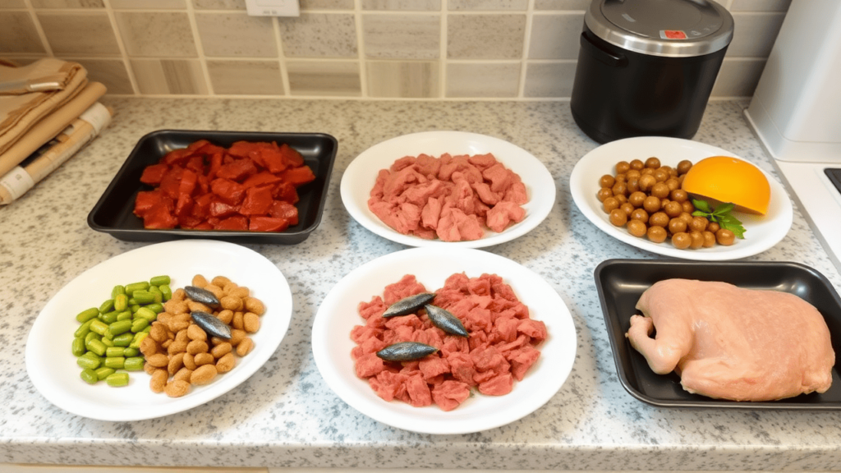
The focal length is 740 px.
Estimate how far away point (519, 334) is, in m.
0.670
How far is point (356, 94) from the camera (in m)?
1.027
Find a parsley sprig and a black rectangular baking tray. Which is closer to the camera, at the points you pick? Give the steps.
Parsley sprig: at (720, 216), depth ≈ 77.8 cm
Black rectangular baking tray: at (172, 140), depth ≈ 90.6 cm
Depths: 77.8 < 90.6
Closer to the camera: parsley sprig
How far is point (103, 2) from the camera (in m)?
0.932
